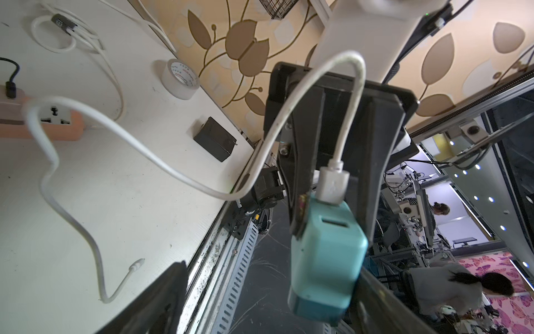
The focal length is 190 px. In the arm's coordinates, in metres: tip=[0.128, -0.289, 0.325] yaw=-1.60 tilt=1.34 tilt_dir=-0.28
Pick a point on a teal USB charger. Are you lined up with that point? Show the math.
Teal USB charger: at (326, 260)
Where the gripper would land if lowered straight down: (266, 271)
Gap right in the image ≈ 0.003 m
Gap up in the image ≈ -0.002 m
Image right, in the arm's axes = (cos(yaw), sin(yaw)) = (cos(-1.60), sin(-1.60)) = (-0.029, -1.000)
Image up, in the arm's axes = (-sin(yaw), cos(yaw)) = (1.000, -0.029)
Move = gap right · image right + gap up · image up = 0.003 · (-0.029, -1.000) + (-0.002) · (1.000, -0.029) = (-0.002, -0.003) m
New position = tip + move = (0.128, -0.289) + (-0.002, -0.003) = (0.126, -0.292) m
Length of the move = √((-0.002)² + (-0.003)²) = 0.004 m
Lined up (within 0.02 m)? 0.004 < 0.02, so yes
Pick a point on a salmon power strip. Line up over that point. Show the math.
Salmon power strip: at (46, 123)
Where the gripper would land if lowered straight down: (266, 271)
Gap right in the image ≈ -0.187 m
Gap up in the image ≈ 0.201 m
Image right, in the arm's axes = (cos(yaw), sin(yaw)) = (cos(-1.60), sin(-1.60)) = (-0.029, -1.000)
Image up, in the arm's axes = (-sin(yaw), cos(yaw)) = (1.000, -0.029)
Move = gap right · image right + gap up · image up = -0.187 · (-0.029, -1.000) + 0.201 · (1.000, -0.029) = (0.206, 0.181) m
New position = tip + move = (0.128, -0.289) + (0.206, 0.181) = (0.334, -0.108) m
Length of the move = √(0.206² + 0.181²) = 0.274 m
Lined up to begin with (within 0.02 m)? 0.274 ≥ 0.02, so no
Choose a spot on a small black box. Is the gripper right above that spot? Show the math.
Small black box: at (215, 138)
Where the gripper would land if lowered straight down: (266, 271)
Gap right in the image ≈ 0.055 m (measured in the arm's xy plane; from this camera angle, the point appears left of the landing spot)
Gap up in the image ≈ 0.368 m
Image right, in the arm's axes = (cos(yaw), sin(yaw)) = (cos(-1.60), sin(-1.60)) = (-0.029, -1.000)
Image up, in the arm's axes = (-sin(yaw), cos(yaw)) = (1.000, -0.029)
Move = gap right · image right + gap up · image up = 0.055 · (-0.029, -1.000) + 0.368 · (1.000, -0.029) = (0.366, -0.066) m
New position = tip + move = (0.128, -0.289) + (0.366, -0.066) = (0.494, -0.355) m
Length of the move = √(0.366² + (-0.066)²) = 0.372 m
Lined up (within 0.02 m)? 0.372 ≥ 0.02, so no
